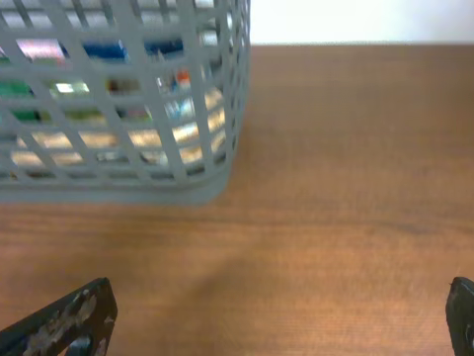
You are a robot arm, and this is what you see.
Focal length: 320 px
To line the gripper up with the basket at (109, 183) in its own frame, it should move 16 cm to the left and 6 cm down.
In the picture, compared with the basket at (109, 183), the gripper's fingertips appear lower.
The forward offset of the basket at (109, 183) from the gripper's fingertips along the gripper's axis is 19 cm.
